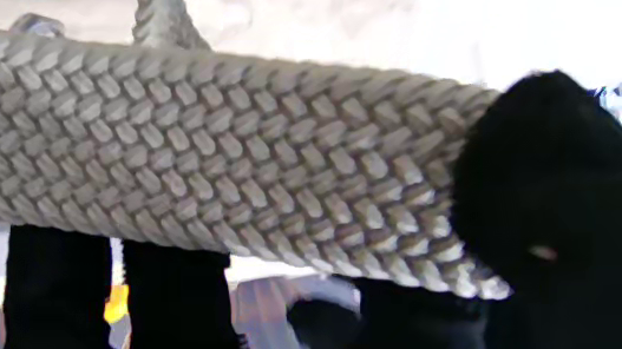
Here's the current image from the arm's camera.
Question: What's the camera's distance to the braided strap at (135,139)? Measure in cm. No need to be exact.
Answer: The braided strap at (135,139) sits about 10 centimetres away.

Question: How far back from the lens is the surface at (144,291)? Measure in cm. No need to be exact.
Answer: It's roughly 11 centimetres from the lens.

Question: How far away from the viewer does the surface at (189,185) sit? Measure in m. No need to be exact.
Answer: Estimated at 0.10 metres.

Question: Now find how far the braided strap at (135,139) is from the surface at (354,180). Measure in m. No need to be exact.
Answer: I get 0.03 metres.

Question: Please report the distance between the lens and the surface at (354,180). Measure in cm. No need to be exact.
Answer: Maybe 10 centimetres.

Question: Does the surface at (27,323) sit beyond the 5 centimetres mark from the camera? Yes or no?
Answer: Yes.

